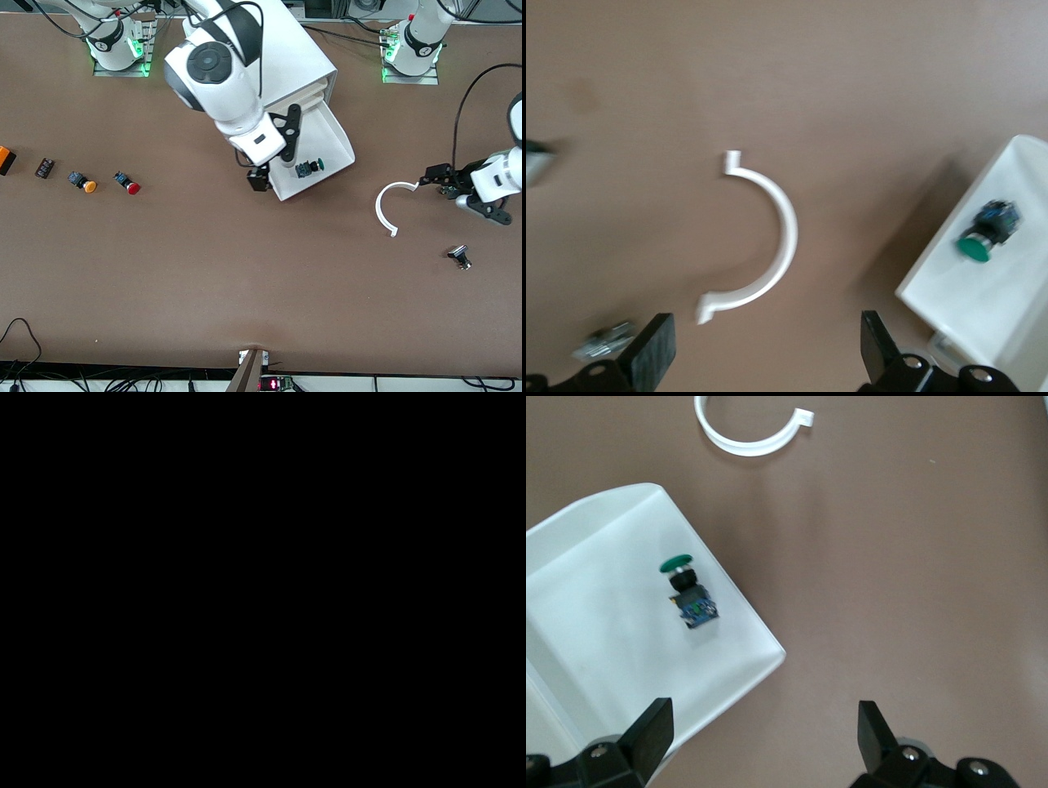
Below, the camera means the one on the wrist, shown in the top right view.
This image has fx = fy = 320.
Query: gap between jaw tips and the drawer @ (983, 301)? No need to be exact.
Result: roughly 38 centimeters
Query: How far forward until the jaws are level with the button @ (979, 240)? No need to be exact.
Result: roughly 20 centimeters
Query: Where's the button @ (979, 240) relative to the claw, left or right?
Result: right
